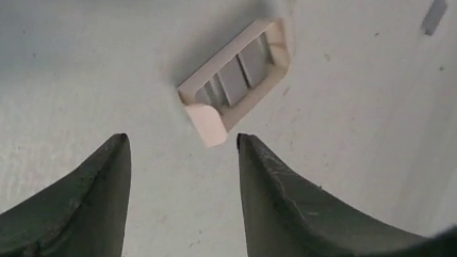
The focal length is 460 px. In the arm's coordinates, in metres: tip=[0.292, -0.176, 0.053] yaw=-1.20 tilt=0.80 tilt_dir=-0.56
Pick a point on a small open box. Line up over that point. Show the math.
Small open box: pixel (238, 78)
Going straight down, the gripper lands at: (108, 95)
Offset right in the picture ≈ 0.068 m
Offset up in the picture ≈ -0.010 m (measured in the arm's xy plane; from this camera angle, the point appears above the landing spot)
Picture right, in the arm's axes = (cos(yaw), sin(yaw)) = (cos(-1.20), sin(-1.20)) = (0.362, -0.932)
Picture up, in the arm's axes = (-sin(yaw), cos(yaw)) = (0.932, 0.362)
Move = offset right · picture right + offset up · picture up = 0.068 · (0.362, -0.932) + (-0.010) · (0.932, 0.362) = (0.015, -0.067) m
New position = tip + move = (0.292, -0.176) + (0.015, -0.067) = (0.307, -0.243) m
Length of the move = √(0.015² + (-0.067)²) = 0.069 m
Lined up before the move (within 0.02 m)? 0.069 ≥ 0.02, so no
